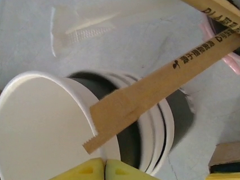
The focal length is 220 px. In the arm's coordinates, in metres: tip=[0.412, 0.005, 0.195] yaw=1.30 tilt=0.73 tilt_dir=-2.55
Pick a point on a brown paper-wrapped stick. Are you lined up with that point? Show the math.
Brown paper-wrapped stick: pixel (160, 85)
Where the gripper would land, going straight down: (132, 155)
Offset right in the image: about 0.017 m
Offset up in the image: about 0.036 m
Image right, in the arm's axes = (cos(yaw), sin(yaw)) = (cos(1.30), sin(1.30)) = (0.267, 0.964)
Image up, in the arm's axes = (-sin(yaw), cos(yaw)) = (-0.964, 0.267)
Move = offset right * image right + offset up * image up = 0.017 * (0.267, 0.964) + 0.036 * (-0.964, 0.267) = (-0.030, 0.026) m
New position = tip + move = (0.412, 0.005) + (-0.030, 0.026) = (0.382, 0.031) m
Distance to move = sqrt((-0.030)^2 + 0.026^2) = 0.040 m
Lined up (within 0.02 m)? 0.040 >= 0.02, so no
